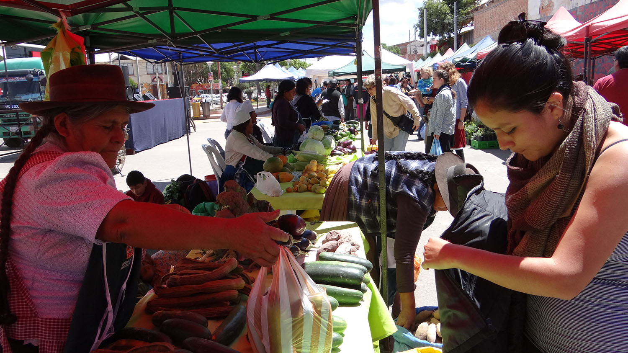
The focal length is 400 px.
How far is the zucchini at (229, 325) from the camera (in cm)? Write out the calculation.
Endpoints: (245, 306), (215, 341)
Physical size ≈ 19.5 cm
Size in the image = √((245 - 215)² + (341 - 306)²) = 46 px
Depth = focal length × physical size / size in the image = 400 × 19.5 / 46 = 169.6 cm
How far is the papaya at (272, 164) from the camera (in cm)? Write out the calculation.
Endpoints: (263, 164), (283, 164)
Physical size ≈ 24.9 cm
Size in the image = 283 - 263 = 20 px
Depth = focal length × physical size / size in the image = 400 × 24.9 / 20 = 498.0 cm
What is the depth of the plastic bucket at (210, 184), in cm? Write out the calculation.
Endpoints: (205, 175), (217, 194)
Physical size ≈ 34.9 cm
Size in the image = √((217 - 205)² + (194 - 175)²) = 22 px
Depth = focal length × physical size / size in the image = 400 × 34.9 / 22 = 634.5 cm
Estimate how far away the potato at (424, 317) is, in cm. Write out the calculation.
Endpoints: (415, 319), (433, 312)
Physical size ≈ 15.3 cm
Size in the image = √((433 - 415)² + (319 - 312)²) = 19 px
Depth = focal length × physical size / size in the image = 400 × 15.3 / 19 = 322.1 cm
